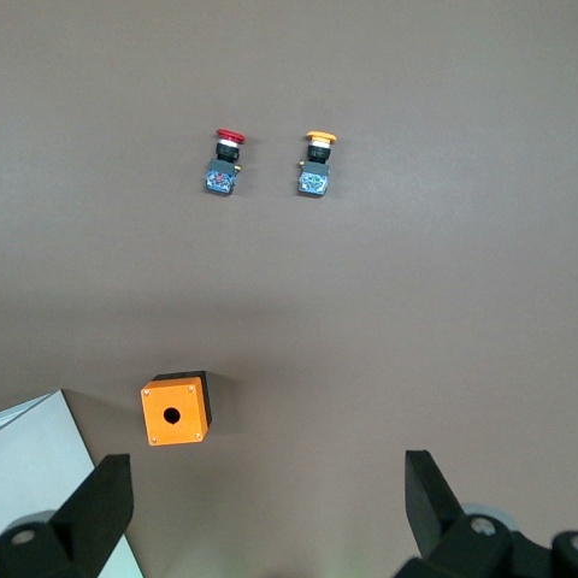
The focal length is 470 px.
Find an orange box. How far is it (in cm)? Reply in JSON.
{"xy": [177, 403], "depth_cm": 59.6}
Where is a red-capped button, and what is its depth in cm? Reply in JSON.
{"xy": [225, 133], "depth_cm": 58.6}
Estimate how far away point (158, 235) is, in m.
0.63
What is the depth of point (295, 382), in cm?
65.5
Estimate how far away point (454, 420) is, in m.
0.66
